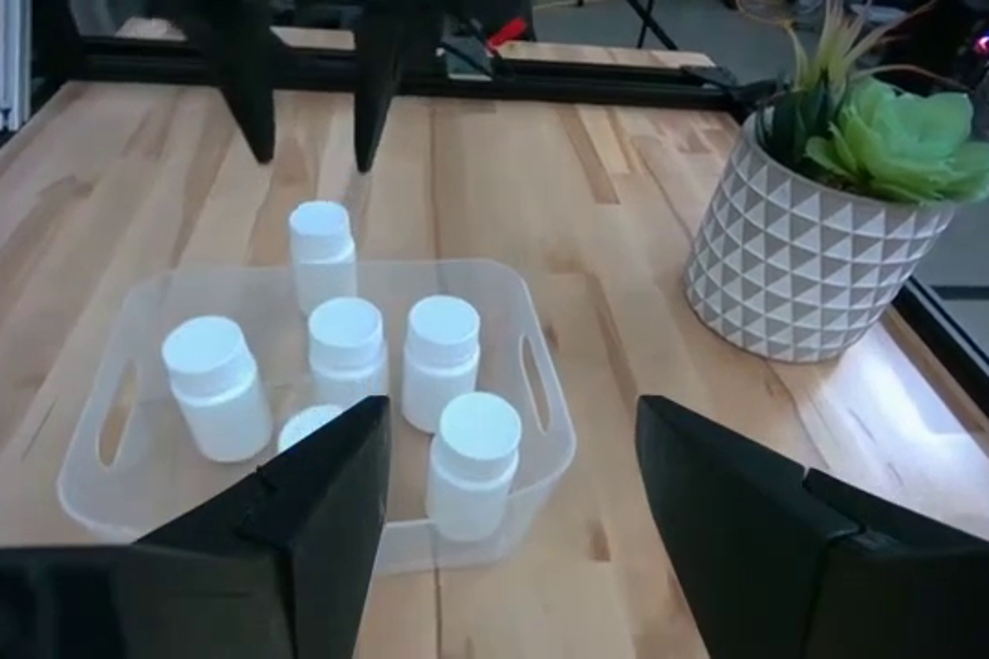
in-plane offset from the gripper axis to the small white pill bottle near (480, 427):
Left 1 cm; down 7 cm.
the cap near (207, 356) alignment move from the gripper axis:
Left 13 cm; down 5 cm.
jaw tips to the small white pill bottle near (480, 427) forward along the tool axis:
13 cm.
